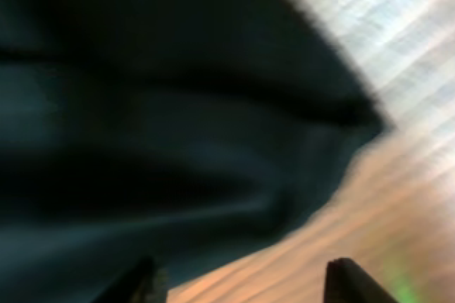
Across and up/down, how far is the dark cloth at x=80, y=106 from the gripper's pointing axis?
3.9cm left; 2.8cm up
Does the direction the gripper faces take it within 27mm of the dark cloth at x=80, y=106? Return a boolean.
false
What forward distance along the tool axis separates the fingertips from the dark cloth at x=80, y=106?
2.7cm
